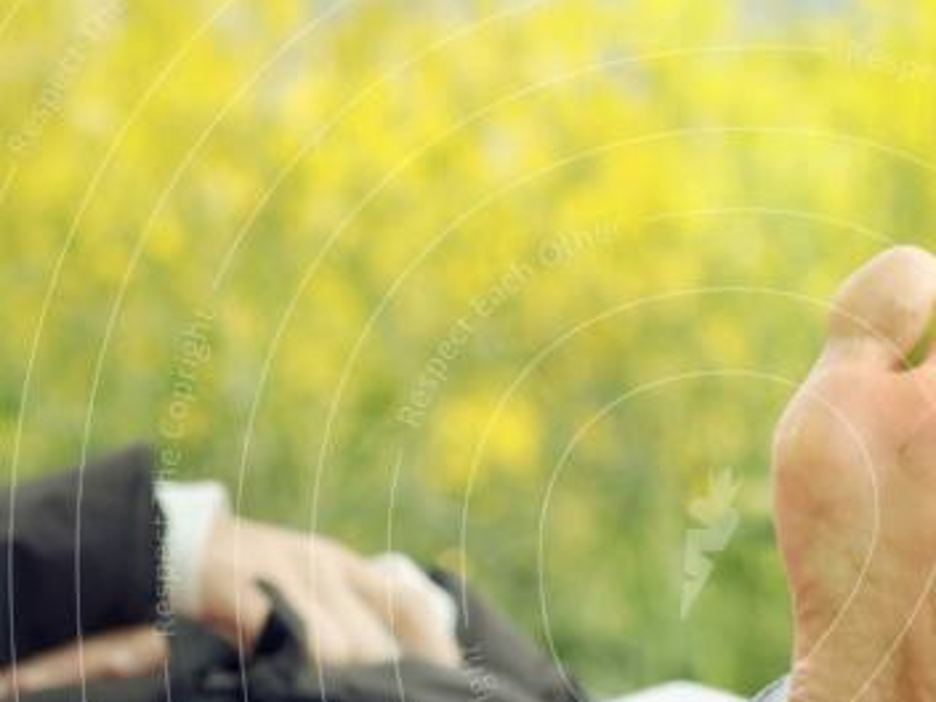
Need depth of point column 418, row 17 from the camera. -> 195.0cm
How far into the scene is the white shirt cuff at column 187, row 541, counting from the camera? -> 173.6cm
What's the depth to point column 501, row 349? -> 197.0cm
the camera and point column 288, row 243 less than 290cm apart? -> Yes
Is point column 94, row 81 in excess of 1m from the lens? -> Yes
